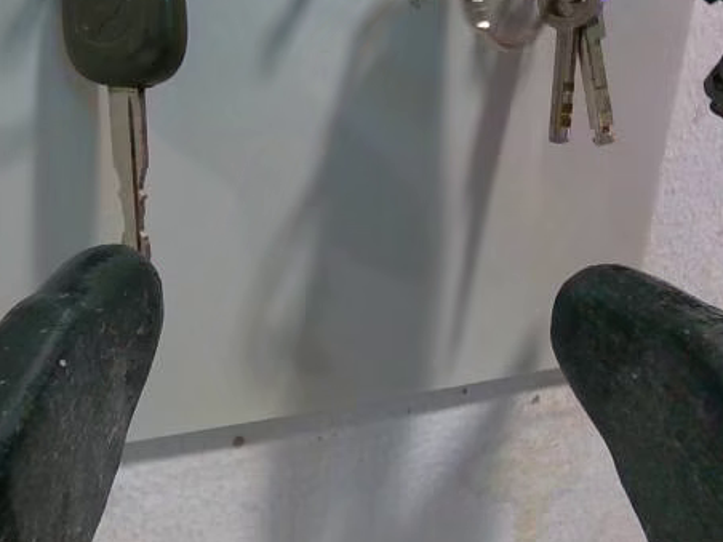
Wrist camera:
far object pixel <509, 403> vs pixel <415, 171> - pixel <509, 403>
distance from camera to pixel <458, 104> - 7.3 in
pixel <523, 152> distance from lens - 7.9 in
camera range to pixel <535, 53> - 7.5 in
